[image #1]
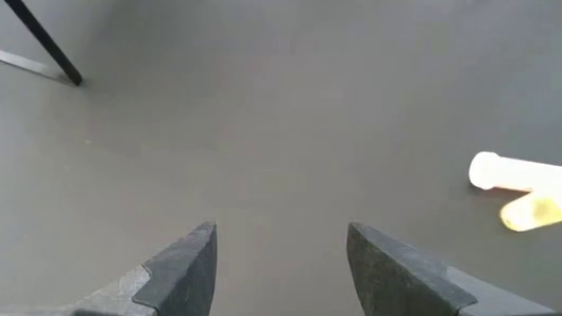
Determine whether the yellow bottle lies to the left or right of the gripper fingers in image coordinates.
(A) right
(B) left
(A)
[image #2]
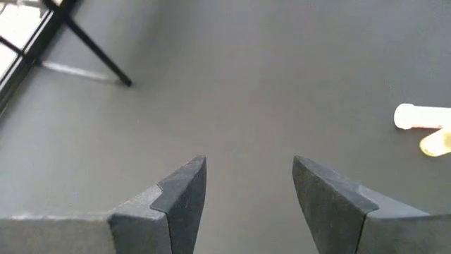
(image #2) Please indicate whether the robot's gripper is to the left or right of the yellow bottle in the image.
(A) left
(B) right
(A)
